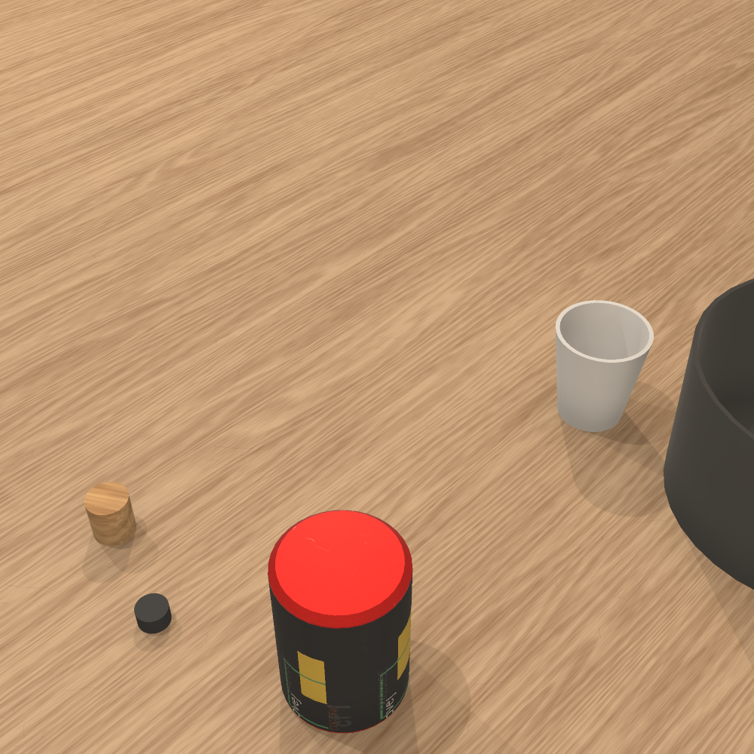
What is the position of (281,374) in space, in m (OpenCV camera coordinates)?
(-0.073, -0.002, 0.795)

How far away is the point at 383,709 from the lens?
57.0 centimetres

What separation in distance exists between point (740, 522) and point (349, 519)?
246mm

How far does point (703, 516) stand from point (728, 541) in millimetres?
21

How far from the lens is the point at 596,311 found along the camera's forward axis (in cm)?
74.1

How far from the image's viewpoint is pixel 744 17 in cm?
127.1

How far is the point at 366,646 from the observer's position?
20.44 inches

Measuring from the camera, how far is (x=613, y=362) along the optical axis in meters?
0.69

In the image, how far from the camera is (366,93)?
3.704 feet

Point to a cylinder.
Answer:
[110, 513]

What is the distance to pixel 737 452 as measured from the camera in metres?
0.60

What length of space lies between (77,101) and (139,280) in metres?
0.34

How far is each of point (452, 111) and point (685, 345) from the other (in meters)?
0.41

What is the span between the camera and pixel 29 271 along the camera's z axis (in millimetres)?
893

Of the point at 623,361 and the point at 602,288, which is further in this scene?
the point at 602,288

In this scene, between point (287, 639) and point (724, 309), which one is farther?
point (724, 309)

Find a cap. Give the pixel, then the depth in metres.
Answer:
(152, 613), 0.621 metres

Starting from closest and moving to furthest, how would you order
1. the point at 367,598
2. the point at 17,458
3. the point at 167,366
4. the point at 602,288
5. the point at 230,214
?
the point at 367,598 < the point at 17,458 < the point at 167,366 < the point at 602,288 < the point at 230,214

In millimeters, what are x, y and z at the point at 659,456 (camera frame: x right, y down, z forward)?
(199, 56, 731)
